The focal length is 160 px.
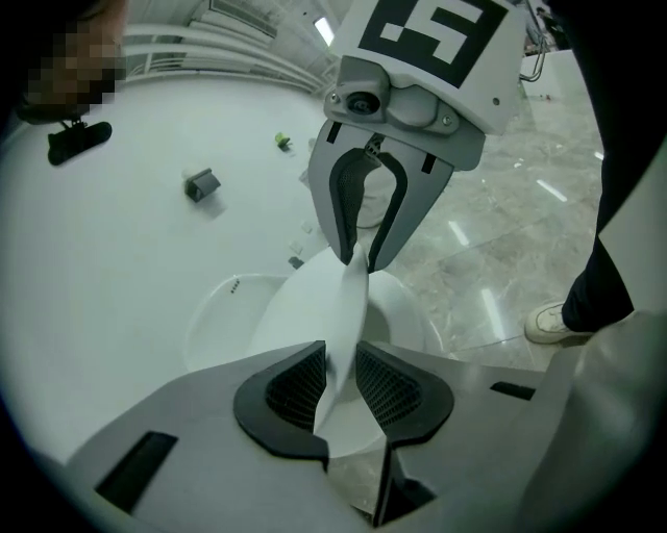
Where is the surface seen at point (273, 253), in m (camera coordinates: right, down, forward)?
(-0.418, -0.069, 0.976)

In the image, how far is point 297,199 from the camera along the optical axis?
1325mm

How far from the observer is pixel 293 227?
3.872ft

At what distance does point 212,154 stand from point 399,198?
1.351 meters

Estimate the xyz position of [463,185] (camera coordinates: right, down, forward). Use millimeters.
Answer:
(809, -509, 801)

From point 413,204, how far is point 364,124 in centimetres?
6.2

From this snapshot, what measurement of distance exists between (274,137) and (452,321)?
2.092 meters

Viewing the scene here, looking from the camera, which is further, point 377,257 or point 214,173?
point 214,173

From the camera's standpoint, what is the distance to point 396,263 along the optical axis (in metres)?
0.843

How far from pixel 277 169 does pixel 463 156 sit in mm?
1559

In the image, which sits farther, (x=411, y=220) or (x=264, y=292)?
(x=264, y=292)

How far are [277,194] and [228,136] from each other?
669mm

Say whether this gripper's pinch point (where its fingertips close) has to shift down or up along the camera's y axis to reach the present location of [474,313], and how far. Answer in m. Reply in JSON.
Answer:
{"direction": "down", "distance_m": 0.119}

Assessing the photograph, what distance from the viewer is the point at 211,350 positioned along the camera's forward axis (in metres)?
0.327

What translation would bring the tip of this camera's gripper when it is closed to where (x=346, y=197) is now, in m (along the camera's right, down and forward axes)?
(-0.001, -0.110, 0.018)

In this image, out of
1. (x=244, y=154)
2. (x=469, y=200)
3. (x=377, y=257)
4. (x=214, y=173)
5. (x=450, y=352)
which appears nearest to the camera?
(x=377, y=257)

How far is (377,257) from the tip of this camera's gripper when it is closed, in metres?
0.066

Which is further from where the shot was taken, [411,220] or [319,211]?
[319,211]

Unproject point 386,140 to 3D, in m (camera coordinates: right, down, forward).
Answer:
(0.031, -0.080, 0.084)

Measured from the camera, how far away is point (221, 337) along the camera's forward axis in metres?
0.361

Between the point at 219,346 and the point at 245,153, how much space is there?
1382 mm

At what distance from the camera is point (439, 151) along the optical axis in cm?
7.1

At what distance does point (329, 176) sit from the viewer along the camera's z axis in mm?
111

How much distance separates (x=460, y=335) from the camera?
1.408ft

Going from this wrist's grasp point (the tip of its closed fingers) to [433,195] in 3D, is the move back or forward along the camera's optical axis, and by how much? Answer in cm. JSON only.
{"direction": "back", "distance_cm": 2.1}

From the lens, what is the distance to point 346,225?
0.128m

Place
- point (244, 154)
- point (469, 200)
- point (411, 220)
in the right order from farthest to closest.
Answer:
point (244, 154) → point (469, 200) → point (411, 220)
